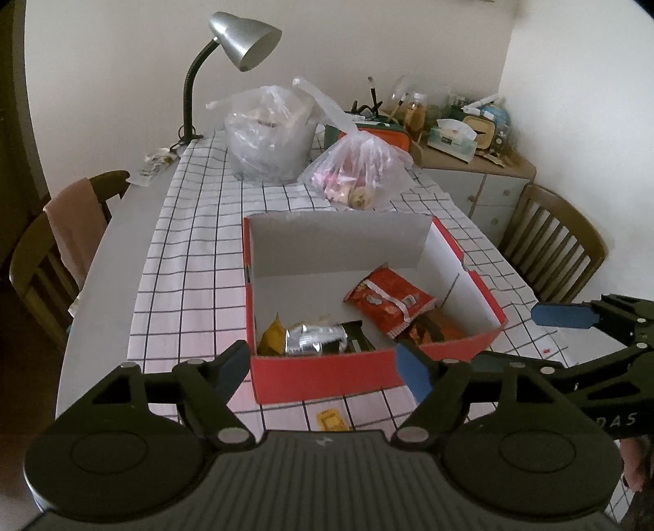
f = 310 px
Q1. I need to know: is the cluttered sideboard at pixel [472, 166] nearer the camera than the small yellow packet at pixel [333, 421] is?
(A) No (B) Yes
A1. A

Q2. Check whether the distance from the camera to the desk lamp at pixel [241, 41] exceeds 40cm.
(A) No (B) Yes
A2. B

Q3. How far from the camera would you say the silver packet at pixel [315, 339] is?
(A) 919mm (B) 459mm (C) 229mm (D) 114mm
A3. C

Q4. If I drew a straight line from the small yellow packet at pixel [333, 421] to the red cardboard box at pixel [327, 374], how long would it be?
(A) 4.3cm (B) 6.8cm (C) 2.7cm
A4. B

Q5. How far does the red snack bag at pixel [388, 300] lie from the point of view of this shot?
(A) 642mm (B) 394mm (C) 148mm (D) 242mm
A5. B

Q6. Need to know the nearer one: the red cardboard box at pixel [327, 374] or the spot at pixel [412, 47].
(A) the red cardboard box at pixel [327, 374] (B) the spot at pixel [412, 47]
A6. A

